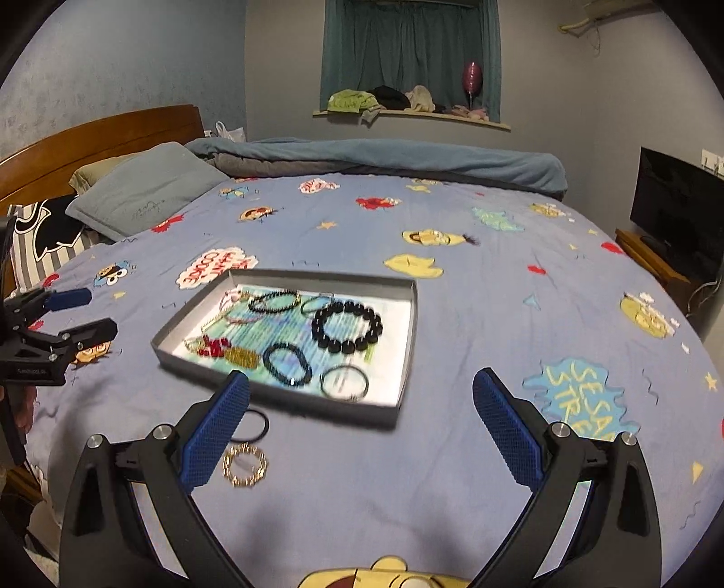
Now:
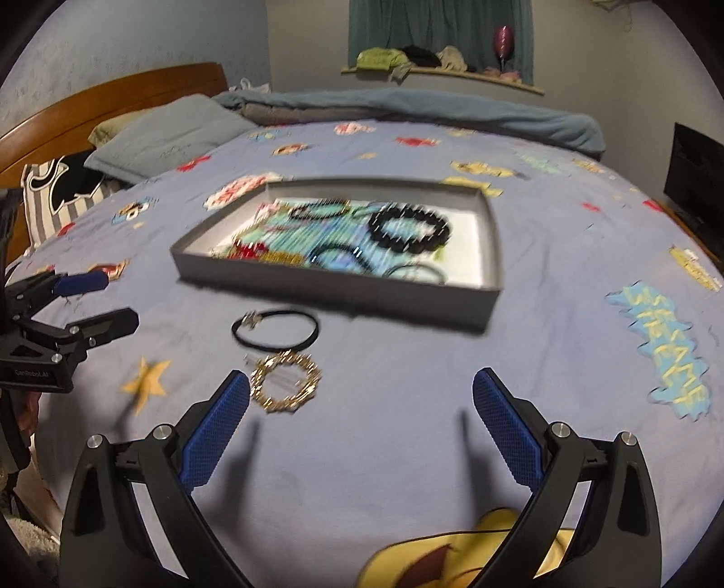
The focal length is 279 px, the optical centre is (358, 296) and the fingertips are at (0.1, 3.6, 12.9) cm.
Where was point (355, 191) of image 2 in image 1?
[305, 282]
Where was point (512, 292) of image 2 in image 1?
[425, 390]
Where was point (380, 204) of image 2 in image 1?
[326, 297]
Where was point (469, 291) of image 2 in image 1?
[375, 407]
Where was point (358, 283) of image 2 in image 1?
[295, 396]
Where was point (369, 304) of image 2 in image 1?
[304, 407]
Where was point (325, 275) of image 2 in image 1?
[271, 388]
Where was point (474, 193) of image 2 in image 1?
[409, 285]
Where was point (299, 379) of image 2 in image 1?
[253, 465]
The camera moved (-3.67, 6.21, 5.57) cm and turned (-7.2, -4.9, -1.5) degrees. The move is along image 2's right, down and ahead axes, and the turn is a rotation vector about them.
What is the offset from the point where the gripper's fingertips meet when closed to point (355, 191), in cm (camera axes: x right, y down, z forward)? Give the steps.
Same point in image 1: (305, 282)
Lens distortion: too large to triangulate
Depth by eye ≈ 33.2 cm
Right of the camera ≈ -0.4 cm
Down from the camera ≈ -13.2 cm
From the fingertips = (right, down, depth) − fingertips = (-0.4, -13.2, 33.2) − (0.1, 3.6, 12.9) = (-0.5, -16.8, 20.3) cm
Between the fingers? no
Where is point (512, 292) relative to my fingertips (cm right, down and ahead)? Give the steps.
Same point in image 1: (425, 390)
Lens distortion: too large to triangulate
Depth by eye ≈ 19.3 cm
Right of the camera ≈ 11.9 cm
Down from the camera ≈ -0.3 cm
From the fingertips = (right, down, depth) − fingertips = (11.9, -0.3, 19.3) − (0.1, 3.6, 12.9) = (11.8, -3.9, 6.4) cm
Between the fingers? no
